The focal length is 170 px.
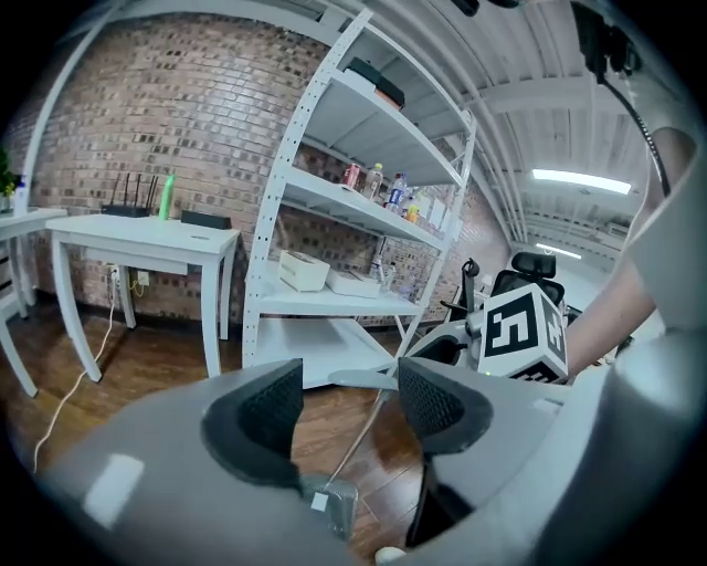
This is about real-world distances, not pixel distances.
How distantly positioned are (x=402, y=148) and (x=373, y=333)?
68.09 inches

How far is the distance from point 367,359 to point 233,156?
1545mm

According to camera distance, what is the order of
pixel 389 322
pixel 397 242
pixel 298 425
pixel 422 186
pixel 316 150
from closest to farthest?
pixel 298 425 → pixel 316 150 → pixel 422 186 → pixel 397 242 → pixel 389 322

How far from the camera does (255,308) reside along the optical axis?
50.0cm

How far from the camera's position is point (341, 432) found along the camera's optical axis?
0.668 m

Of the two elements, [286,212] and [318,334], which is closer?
[286,212]

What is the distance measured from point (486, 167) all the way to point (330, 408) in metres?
3.732

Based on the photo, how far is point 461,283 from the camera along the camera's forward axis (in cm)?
278.2

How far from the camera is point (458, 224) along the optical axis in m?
2.142

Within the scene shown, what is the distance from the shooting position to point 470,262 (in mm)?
1519

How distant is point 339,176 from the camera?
110.1 centimetres

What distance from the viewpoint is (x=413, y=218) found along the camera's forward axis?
0.859 m

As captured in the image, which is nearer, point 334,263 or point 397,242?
point 334,263

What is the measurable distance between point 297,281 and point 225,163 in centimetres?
89.3

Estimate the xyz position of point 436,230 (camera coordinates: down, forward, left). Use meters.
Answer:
(-0.620, 1.891, -1.006)

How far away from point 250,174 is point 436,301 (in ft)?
8.893

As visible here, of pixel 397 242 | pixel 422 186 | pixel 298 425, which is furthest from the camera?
pixel 397 242

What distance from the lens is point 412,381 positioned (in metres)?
0.078

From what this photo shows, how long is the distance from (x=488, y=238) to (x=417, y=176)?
3.185m

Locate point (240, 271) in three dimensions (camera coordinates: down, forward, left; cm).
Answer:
(-6.2, 98.3, 76.6)

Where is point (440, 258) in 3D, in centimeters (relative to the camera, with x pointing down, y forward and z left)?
(-14.0, 96.3, -52.6)

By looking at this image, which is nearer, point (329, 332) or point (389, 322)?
point (329, 332)

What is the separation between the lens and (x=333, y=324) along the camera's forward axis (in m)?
1.375
